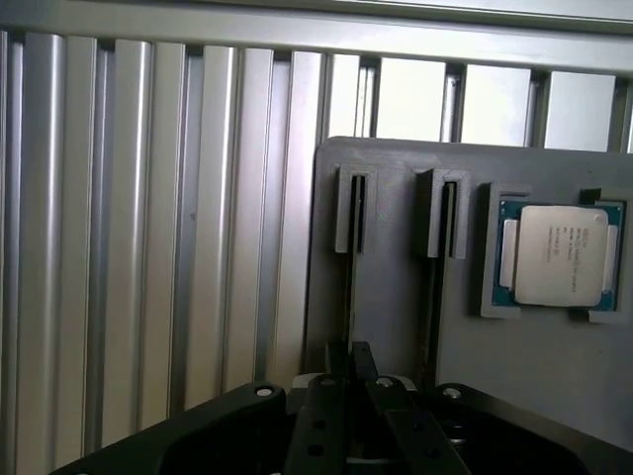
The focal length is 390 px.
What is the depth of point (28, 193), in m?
0.180
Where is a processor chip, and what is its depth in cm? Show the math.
Pixel: (561, 246)
Endpoints: (557, 305), (565, 206)
Size in the image = sqrt((565 - 557)^2 + (305 - 206)^2) = 99 px
Physical size: about 4.2 cm
Depth = focal length * physical size / size in the image = 390 * 4.2 / 99 = 16.5 cm
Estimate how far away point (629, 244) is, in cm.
16.4
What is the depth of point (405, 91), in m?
0.178
